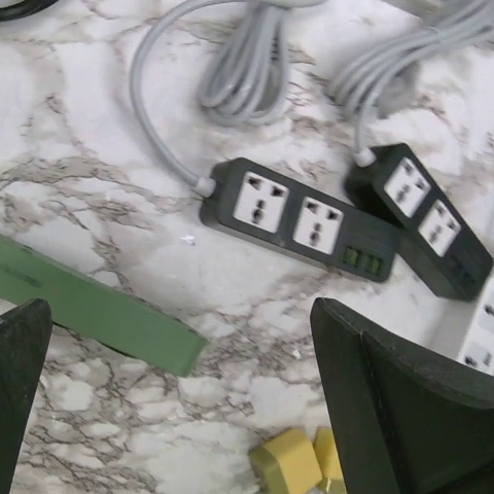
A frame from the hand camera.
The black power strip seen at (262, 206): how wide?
about 50 millimetres
